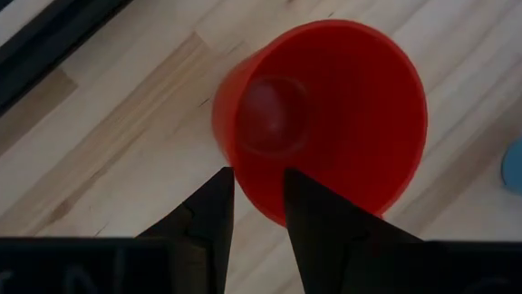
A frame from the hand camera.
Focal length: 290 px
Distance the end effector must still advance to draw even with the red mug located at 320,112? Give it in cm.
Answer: That'd be 8.6 cm.
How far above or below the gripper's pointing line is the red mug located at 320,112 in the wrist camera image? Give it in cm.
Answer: The red mug located at 320,112 is 0.3 cm up.
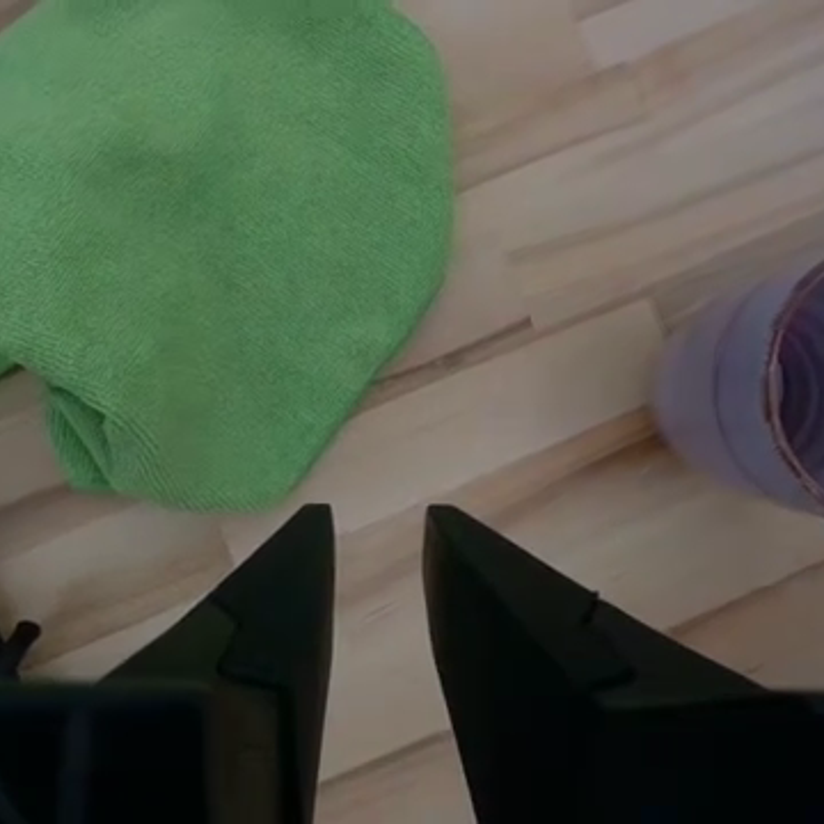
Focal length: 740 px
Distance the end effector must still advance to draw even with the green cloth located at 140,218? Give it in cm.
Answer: That'd be 19.0 cm.
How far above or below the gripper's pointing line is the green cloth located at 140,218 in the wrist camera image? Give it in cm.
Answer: The green cloth located at 140,218 is 3.1 cm up.
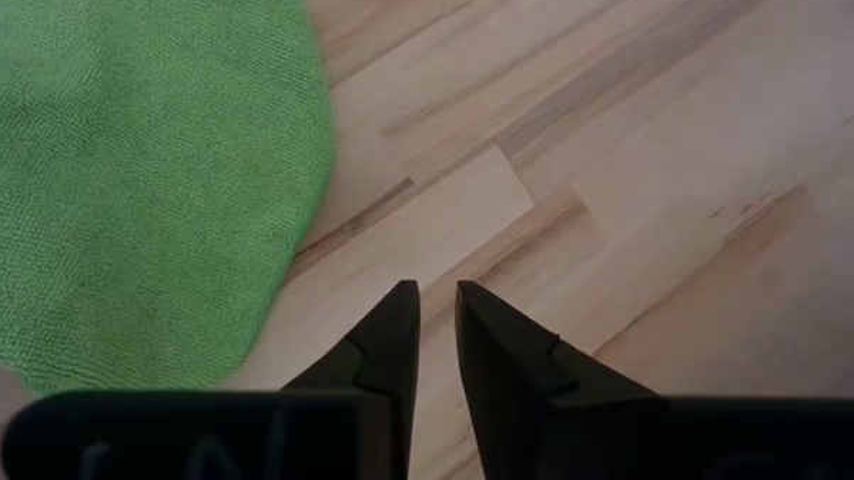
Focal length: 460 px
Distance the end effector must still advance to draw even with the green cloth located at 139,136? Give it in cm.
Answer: That'd be 12.0 cm.
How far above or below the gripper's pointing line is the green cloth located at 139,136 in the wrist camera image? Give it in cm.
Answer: The green cloth located at 139,136 is 2.2 cm up.
